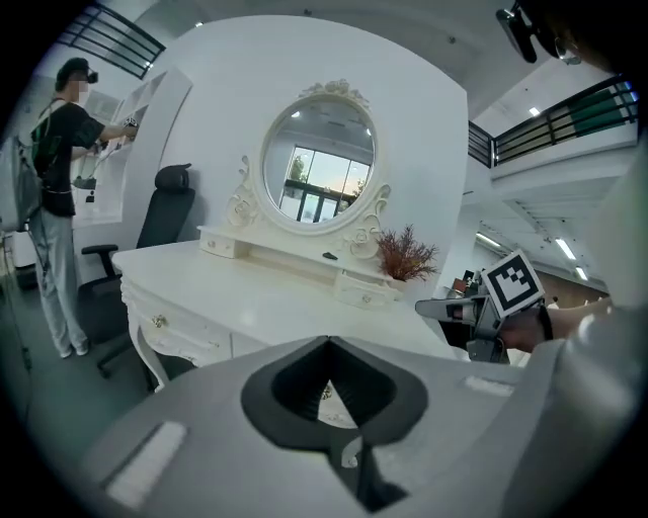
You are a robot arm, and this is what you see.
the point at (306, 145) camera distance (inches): 22.3
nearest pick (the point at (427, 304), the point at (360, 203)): point at (427, 304)
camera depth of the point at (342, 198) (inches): 23.5
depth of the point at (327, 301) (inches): 16.2
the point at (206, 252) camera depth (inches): 19.6
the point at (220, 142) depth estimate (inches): 24.0
